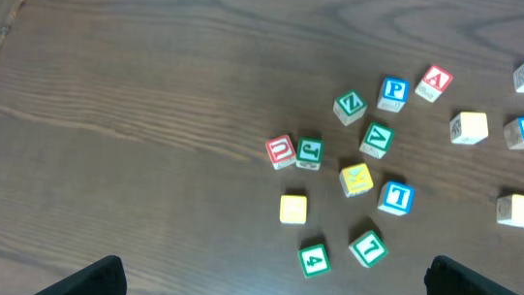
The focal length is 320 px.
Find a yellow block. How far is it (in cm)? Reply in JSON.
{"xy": [292, 214], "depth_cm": 37.0}
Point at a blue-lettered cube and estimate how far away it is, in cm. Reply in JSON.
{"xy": [396, 200], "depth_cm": 36.2}
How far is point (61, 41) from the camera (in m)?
0.51
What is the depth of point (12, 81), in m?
0.49
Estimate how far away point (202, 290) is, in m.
0.38
